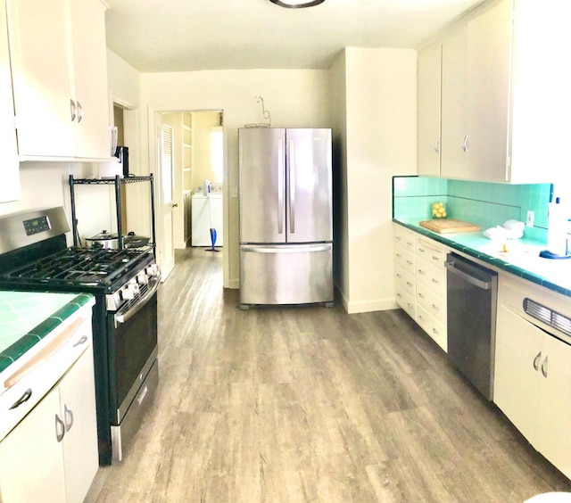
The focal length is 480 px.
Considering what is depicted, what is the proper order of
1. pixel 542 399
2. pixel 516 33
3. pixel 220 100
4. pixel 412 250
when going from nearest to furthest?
pixel 542 399 → pixel 516 33 → pixel 412 250 → pixel 220 100

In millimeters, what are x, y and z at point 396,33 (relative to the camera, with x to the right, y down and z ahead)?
(866, -1700, 3725)

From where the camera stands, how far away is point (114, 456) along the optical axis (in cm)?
219

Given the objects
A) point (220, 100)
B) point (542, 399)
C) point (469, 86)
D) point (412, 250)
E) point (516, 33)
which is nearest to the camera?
point (542, 399)

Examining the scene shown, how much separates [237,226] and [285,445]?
3.12 metres

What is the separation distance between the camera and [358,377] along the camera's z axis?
10.2 ft

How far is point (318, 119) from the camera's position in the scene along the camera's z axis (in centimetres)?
509

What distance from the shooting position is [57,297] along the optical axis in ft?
5.88

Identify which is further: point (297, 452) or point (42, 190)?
point (42, 190)

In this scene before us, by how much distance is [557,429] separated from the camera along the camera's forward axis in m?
1.97

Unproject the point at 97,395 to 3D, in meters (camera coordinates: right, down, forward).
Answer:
(-0.83, 0.64, 2.11)

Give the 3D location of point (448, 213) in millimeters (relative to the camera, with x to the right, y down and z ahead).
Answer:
(1476, -344, 4332)

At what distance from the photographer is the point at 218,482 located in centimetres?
210

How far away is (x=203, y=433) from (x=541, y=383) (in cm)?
163

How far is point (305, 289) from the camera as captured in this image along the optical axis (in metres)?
4.54

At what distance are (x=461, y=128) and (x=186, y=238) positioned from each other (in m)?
5.69

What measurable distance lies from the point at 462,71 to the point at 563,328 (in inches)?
82.4

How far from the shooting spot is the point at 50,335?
1473 millimetres

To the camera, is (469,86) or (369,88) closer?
(469,86)

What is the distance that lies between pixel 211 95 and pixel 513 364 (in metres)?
4.01

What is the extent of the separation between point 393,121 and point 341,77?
0.65 meters

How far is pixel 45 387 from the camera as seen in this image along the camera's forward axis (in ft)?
4.85

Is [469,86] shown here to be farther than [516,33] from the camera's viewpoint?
Yes
